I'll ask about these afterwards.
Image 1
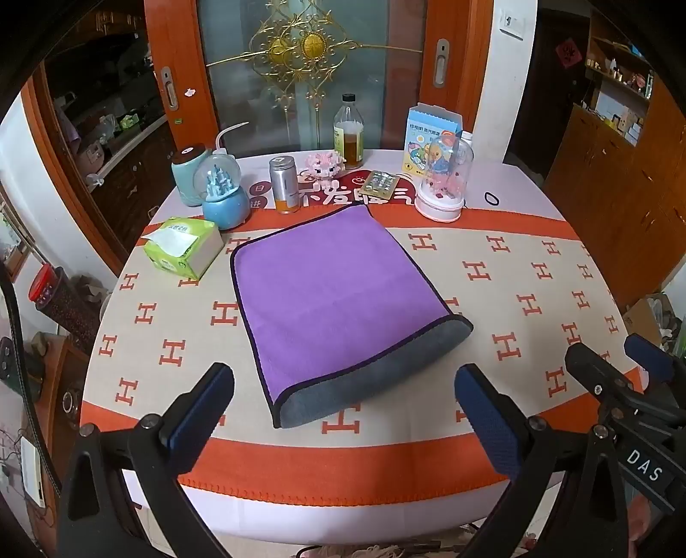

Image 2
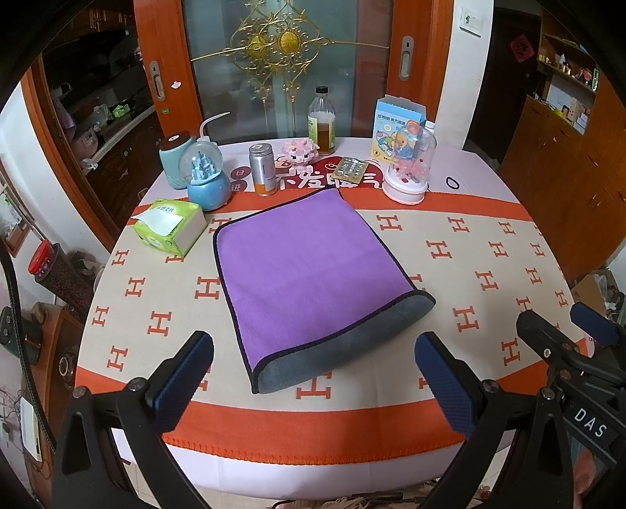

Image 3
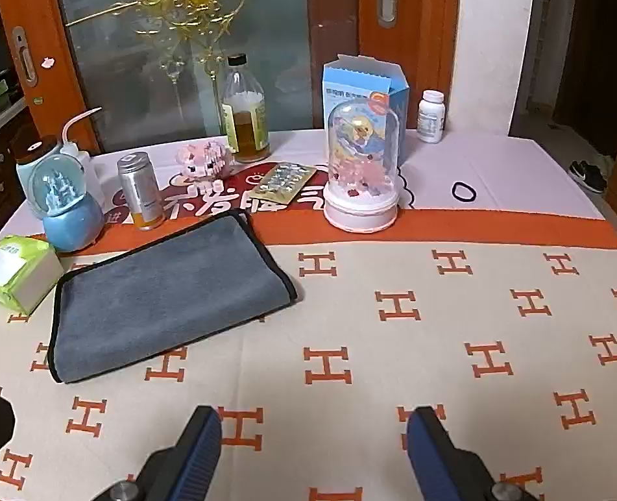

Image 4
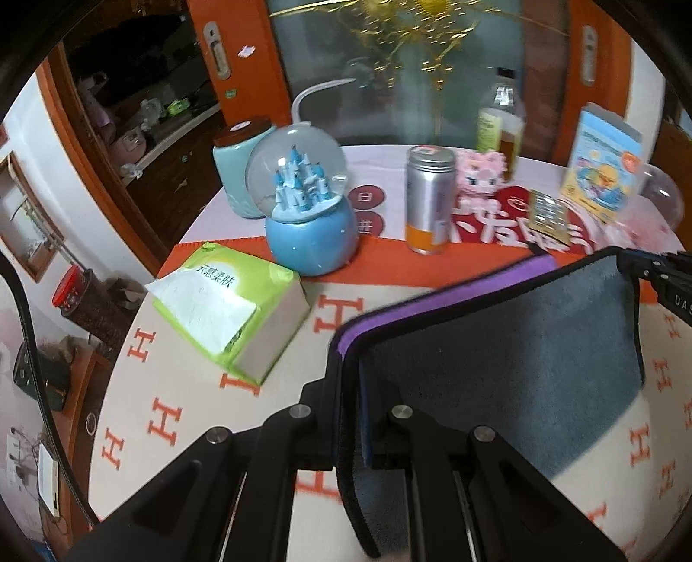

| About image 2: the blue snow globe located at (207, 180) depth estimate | 45 cm |
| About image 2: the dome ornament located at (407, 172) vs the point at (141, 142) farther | the point at (141, 142) |
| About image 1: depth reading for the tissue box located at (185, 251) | 38 cm |
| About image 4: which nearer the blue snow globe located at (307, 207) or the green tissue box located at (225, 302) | the green tissue box |
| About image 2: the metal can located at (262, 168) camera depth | 47 cm |
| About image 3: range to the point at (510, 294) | 45 cm |
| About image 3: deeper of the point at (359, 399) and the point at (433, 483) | the point at (359, 399) |
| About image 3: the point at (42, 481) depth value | 29 cm |
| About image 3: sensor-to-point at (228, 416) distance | 35 cm |
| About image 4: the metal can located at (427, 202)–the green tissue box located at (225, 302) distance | 20 cm |
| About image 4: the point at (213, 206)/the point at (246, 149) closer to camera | the point at (246, 149) |
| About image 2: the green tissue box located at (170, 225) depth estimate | 39 cm |
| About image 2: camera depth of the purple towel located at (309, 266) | 40 cm |
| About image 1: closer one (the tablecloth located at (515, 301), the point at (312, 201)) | the tablecloth located at (515, 301) |
